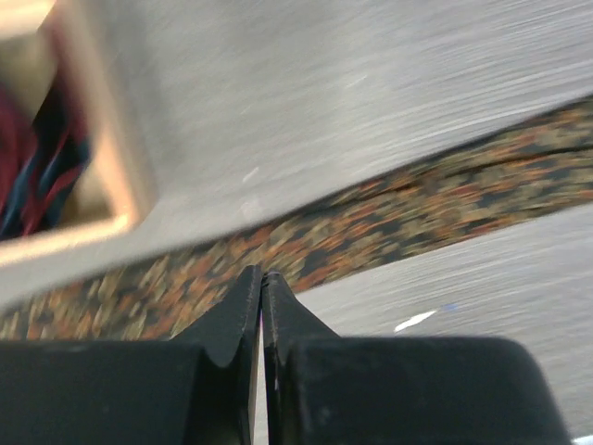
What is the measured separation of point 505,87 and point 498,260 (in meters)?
0.121

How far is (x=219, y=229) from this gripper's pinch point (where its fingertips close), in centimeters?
12.9

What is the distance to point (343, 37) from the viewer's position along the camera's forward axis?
0.807 ft

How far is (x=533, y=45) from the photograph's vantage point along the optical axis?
0.262m

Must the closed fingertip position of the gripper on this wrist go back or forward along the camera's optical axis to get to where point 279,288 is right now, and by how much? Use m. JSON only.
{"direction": "back", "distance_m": 0.032}

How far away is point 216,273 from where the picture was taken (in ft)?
0.914

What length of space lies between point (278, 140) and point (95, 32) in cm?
12.3

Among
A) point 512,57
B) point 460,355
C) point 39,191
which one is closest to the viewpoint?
point 460,355

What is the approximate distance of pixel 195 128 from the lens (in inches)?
9.83

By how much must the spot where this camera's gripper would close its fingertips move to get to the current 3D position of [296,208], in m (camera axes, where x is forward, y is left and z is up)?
(0.124, -0.013, 0.030)

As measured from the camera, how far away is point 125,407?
0.097ft

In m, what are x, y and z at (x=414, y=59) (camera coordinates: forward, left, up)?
(0.255, -0.073, 0.101)

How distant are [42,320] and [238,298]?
9.47 inches

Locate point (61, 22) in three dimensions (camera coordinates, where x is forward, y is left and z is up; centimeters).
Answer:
(18.0, 11.0, 9.4)

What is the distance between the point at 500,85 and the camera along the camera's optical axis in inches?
10.50

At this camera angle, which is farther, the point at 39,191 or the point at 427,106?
the point at 427,106

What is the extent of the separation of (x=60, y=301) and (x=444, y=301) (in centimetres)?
28.0

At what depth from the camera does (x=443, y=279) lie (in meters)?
0.302

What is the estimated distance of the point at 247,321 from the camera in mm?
90

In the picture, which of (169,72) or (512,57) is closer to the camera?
(169,72)

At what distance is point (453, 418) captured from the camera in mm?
31

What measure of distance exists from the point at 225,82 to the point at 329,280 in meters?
0.150

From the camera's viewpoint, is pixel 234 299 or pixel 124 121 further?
pixel 124 121

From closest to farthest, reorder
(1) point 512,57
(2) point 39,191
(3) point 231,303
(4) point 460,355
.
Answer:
(4) point 460,355 < (3) point 231,303 < (2) point 39,191 < (1) point 512,57

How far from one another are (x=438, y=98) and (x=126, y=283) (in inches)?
9.56

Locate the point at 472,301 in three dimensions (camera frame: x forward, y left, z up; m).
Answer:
(0.310, -0.132, -0.060)

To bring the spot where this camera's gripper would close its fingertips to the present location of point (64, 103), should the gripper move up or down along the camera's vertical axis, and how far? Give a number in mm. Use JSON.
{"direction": "up", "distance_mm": 77}
